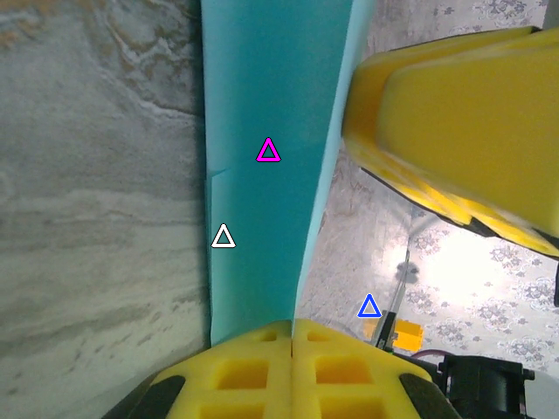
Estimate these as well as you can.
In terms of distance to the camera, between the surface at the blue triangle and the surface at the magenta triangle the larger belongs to the surface at the blue triangle.
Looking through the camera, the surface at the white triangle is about 2.9 inches away.
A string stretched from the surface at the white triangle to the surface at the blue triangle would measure 10.1 inches.
